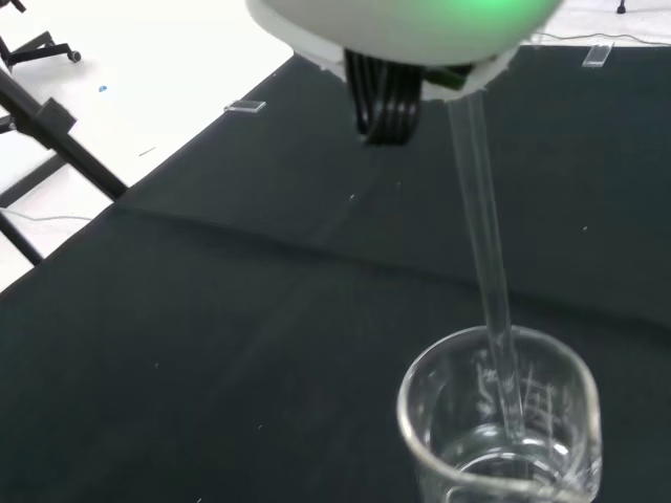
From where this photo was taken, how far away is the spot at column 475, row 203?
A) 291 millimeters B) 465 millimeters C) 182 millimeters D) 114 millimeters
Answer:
B
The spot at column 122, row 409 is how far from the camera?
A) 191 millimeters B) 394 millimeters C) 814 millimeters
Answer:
B
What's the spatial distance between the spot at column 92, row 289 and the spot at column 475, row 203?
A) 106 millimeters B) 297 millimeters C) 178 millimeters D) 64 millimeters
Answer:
B
